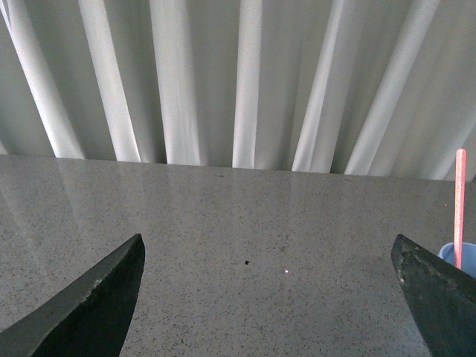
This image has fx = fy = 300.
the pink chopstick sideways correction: 21.8cm right
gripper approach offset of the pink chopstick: 15.7cm
